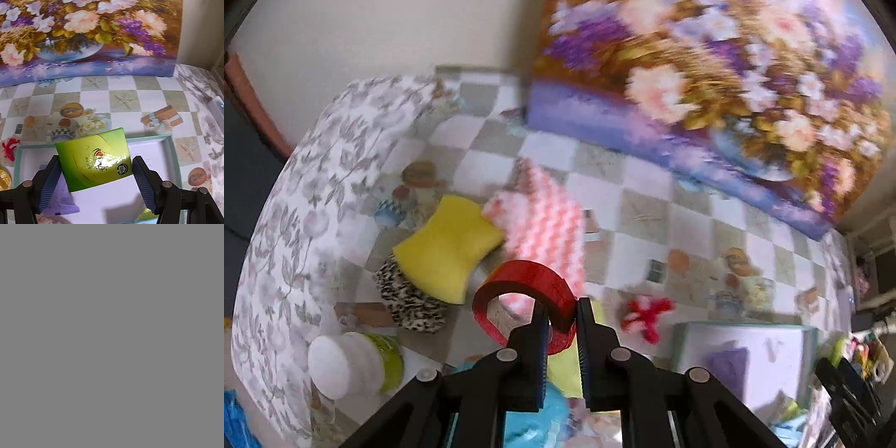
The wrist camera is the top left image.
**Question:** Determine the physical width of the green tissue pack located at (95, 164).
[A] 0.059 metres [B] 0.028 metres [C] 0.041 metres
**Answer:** A

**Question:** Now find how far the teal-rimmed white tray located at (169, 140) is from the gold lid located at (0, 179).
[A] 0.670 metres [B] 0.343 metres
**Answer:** B

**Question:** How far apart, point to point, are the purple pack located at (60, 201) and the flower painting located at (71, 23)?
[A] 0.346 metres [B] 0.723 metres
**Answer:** A

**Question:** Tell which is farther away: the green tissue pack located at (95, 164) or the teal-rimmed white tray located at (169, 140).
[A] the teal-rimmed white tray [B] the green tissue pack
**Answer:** A

